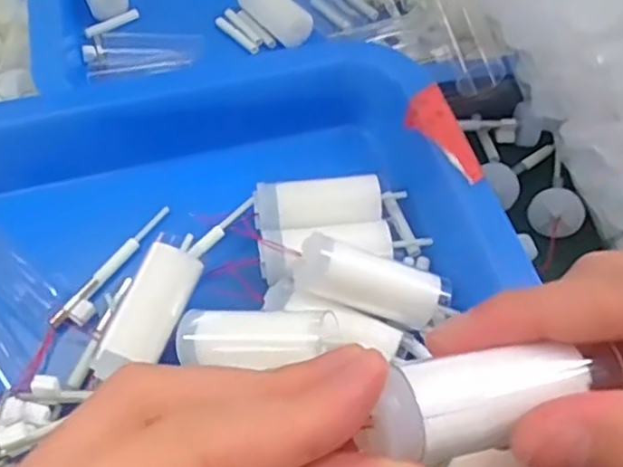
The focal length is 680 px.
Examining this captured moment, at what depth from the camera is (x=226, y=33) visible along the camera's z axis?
0.352 metres

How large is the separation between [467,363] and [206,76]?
0.197m

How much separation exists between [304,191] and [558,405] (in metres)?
0.145

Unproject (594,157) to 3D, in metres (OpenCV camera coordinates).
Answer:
(0.110, -0.030, 0.271)

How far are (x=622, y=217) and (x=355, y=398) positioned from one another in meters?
0.178

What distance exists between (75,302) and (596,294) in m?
0.180

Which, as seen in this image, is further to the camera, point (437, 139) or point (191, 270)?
point (437, 139)

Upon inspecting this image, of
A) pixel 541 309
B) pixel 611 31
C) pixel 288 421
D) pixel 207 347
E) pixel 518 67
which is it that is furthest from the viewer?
pixel 518 67

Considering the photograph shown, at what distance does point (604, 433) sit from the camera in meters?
0.135

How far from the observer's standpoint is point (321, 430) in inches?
4.79

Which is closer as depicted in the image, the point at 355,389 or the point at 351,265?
the point at 355,389

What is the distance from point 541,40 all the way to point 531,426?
0.192m

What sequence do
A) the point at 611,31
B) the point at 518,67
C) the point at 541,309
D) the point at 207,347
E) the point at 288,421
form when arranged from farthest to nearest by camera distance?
the point at 518,67 → the point at 611,31 → the point at 207,347 → the point at 541,309 → the point at 288,421

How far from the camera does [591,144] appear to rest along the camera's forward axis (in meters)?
0.271

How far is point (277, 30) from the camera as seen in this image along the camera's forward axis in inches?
13.61

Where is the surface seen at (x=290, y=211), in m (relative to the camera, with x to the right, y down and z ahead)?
(-0.008, -0.008, 0.259)

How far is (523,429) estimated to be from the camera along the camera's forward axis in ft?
0.443

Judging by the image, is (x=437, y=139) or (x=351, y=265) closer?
(x=351, y=265)

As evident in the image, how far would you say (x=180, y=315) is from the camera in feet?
0.758

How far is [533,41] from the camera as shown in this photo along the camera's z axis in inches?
11.10

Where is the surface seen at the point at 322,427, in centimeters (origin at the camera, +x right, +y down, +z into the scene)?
(0.2, 3.5, 12.2)

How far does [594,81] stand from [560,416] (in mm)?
170

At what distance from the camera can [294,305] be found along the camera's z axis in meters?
0.231
